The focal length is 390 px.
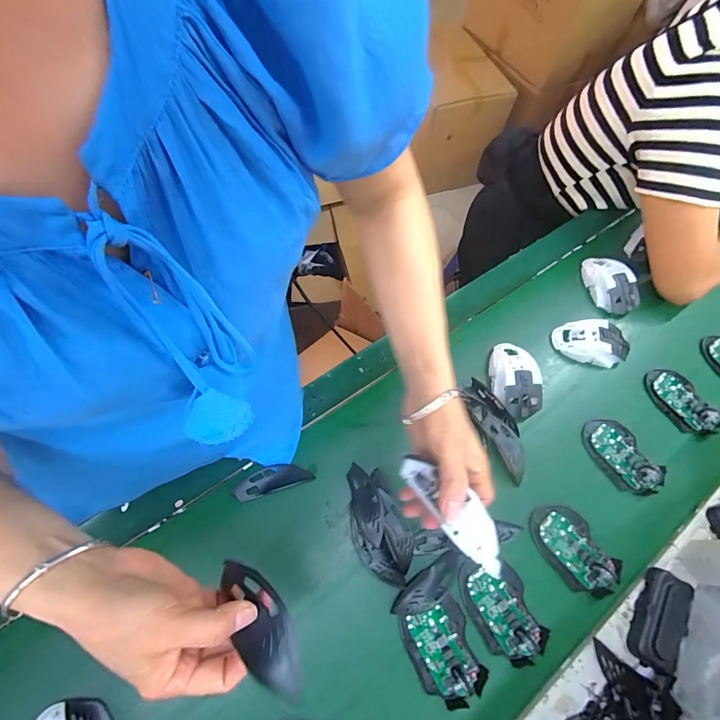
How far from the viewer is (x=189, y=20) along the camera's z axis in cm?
15.7

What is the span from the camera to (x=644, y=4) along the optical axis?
4.400 ft

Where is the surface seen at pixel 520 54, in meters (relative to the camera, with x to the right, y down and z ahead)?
(0.592, -1.123, 1.427)

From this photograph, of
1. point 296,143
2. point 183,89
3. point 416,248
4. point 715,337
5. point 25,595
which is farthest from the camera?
point 715,337

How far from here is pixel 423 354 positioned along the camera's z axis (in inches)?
13.91

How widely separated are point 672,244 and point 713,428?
29.4cm

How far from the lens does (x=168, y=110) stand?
169 millimetres

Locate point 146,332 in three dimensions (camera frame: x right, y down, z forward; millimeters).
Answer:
(-112, -14, 207)

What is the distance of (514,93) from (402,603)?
1787 mm

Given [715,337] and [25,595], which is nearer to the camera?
[25,595]

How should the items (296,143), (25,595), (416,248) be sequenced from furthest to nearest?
(416,248) > (25,595) > (296,143)

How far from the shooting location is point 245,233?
0.21 m

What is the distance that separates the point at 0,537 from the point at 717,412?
0.80 metres

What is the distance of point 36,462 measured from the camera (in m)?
0.33

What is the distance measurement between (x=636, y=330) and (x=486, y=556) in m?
0.53

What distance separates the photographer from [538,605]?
0.45 m

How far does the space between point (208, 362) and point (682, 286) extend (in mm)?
715

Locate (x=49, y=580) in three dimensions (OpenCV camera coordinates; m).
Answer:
(-0.189, 0.135, 0.239)

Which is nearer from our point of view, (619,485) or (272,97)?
(272,97)

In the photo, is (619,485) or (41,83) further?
(619,485)

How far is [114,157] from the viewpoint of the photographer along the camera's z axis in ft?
0.53

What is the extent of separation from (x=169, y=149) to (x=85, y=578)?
0.827 feet

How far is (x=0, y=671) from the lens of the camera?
1.354 feet
